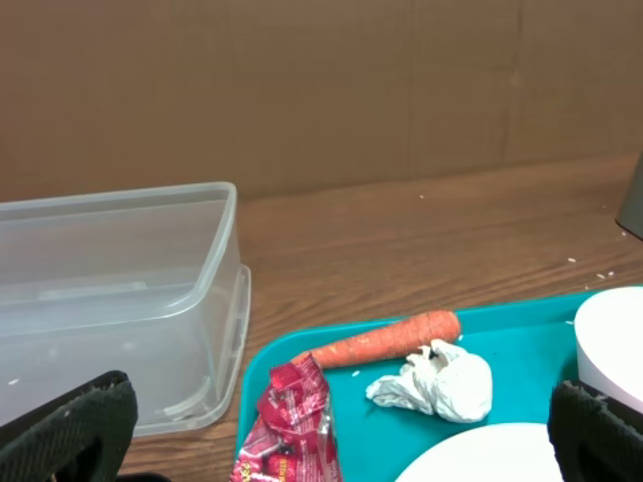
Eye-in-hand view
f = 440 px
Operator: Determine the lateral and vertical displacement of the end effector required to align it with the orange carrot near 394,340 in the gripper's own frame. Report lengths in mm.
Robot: right: 37 mm, down: 132 mm
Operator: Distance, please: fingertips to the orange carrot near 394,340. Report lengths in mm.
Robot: 227 mm
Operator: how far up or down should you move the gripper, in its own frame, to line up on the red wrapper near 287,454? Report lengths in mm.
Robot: down: 142 mm
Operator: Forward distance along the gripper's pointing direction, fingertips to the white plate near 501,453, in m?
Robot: 0.095 m
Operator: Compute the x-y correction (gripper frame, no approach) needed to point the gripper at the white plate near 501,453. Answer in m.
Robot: right: 0.089 m, down: 0.141 m
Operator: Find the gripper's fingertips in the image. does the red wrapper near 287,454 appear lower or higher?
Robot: lower
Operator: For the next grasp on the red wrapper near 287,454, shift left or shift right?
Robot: left
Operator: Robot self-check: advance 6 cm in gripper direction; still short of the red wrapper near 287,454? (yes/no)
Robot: yes
